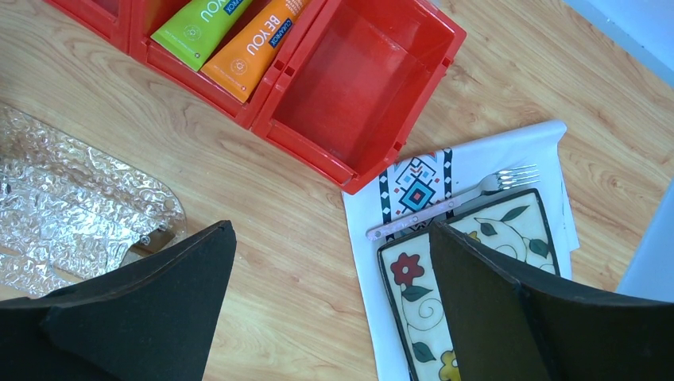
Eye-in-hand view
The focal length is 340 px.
the fork @ column 453, row 202 sideways distance from gripper (mm; use signs: + is right):
143
fingertip distance (the flowered plate @ column 405, row 317) (mm):
279
fingertip plane to the fork @ column 453, row 202 (mm):
156
